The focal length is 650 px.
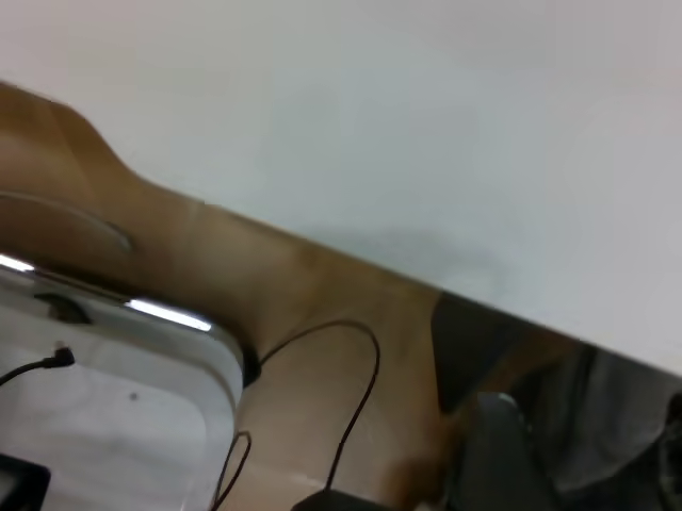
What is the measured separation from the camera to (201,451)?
997 mm

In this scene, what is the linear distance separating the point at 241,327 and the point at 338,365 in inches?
7.53

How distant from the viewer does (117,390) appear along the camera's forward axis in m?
0.97

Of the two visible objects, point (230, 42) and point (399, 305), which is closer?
point (230, 42)

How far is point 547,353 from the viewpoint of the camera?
2.901 feet

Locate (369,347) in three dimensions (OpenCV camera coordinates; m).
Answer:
(0.063, 0.160, 1.192)

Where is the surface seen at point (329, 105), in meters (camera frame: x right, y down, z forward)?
(-0.003, -0.093, 0.387)

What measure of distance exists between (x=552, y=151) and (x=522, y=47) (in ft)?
0.22

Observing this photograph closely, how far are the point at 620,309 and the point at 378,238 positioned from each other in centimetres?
16.4

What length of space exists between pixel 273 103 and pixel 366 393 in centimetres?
89.6

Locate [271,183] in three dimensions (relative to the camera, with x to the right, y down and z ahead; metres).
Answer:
(-0.038, -0.047, 0.388)

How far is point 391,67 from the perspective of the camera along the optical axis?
15.31 inches

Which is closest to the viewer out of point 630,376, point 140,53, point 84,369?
point 140,53

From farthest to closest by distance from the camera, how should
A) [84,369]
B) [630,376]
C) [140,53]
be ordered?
[84,369] > [630,376] > [140,53]

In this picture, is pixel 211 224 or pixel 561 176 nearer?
pixel 561 176

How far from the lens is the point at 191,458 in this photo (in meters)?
1.00

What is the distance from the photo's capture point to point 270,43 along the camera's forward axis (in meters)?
0.38

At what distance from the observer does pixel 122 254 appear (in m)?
1.16

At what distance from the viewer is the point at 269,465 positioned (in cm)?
121.2

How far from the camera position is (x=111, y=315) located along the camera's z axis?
1.01m

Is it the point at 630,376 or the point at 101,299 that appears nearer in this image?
the point at 630,376

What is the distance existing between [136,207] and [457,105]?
0.86m

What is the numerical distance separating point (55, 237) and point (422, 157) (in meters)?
0.92
